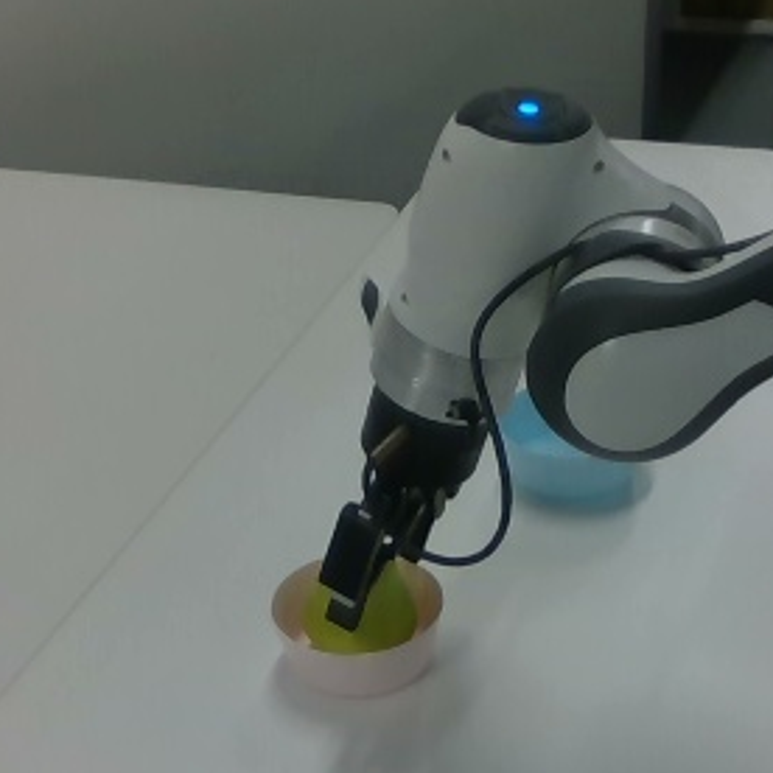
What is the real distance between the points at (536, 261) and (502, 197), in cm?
4.5
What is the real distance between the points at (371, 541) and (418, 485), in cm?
4.5
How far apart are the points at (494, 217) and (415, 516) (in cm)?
21.7
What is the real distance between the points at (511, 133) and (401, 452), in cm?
20.7
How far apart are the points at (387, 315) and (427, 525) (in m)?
0.197
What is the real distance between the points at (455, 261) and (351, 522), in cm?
17.6
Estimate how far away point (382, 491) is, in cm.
102.5
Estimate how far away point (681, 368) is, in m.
0.837
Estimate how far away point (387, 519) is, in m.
1.030
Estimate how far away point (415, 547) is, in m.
1.143
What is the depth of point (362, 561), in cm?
101.7
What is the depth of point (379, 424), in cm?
100.6
